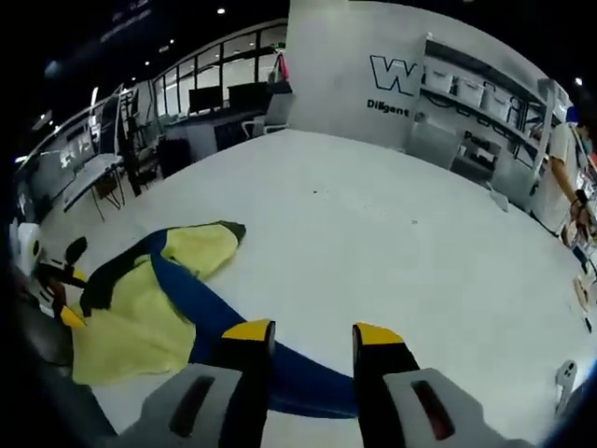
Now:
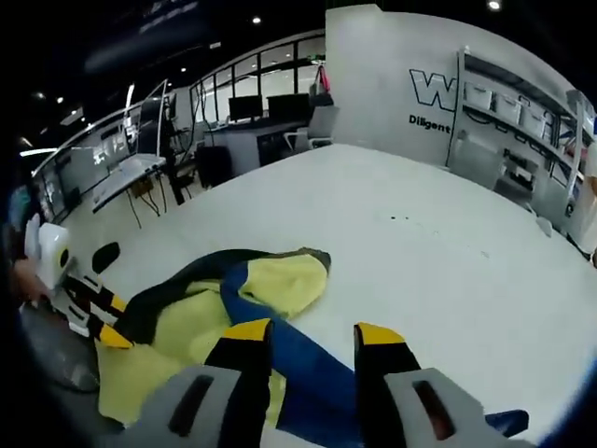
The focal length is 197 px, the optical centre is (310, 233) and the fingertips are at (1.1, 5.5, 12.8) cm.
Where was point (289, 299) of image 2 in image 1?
[202, 260]
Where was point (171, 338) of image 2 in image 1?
[122, 302]
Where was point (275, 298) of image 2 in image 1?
[191, 259]
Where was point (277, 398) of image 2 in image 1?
[188, 343]
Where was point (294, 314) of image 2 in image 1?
[205, 272]
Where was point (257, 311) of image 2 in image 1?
[174, 268]
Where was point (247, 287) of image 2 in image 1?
[169, 252]
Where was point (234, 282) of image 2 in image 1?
[158, 247]
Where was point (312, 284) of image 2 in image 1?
[222, 248]
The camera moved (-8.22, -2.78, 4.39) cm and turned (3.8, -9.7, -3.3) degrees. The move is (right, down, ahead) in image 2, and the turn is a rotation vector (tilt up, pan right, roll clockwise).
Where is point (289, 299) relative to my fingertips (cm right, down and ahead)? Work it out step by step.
Match in image 1: (202, 260)
Lens distortion: too large to triangulate
Depth by eye: about 21.1 cm
Right of the camera: about -2.3 cm
Down from the camera: about 7.3 cm
From the fingertips = (right, down, depth) - fingertips = (-2.3, 7.3, 21.1) - (1.1, 5.5, 12.8) = (-3.4, 1.8, 8.3) cm
Between the fingers? no
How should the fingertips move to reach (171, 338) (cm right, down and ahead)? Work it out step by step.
Match in image 1: (122, 302)
Lens distortion: too large to triangulate
Depth by eye: about 16.5 cm
Right of the camera: about -16.5 cm
Down from the camera: about 12.4 cm
From the fingertips = (right, down, depth) - fingertips = (-16.5, 12.4, 16.5) - (1.1, 5.5, 12.8) = (-17.6, 6.9, 3.7) cm
Between the fingers? no
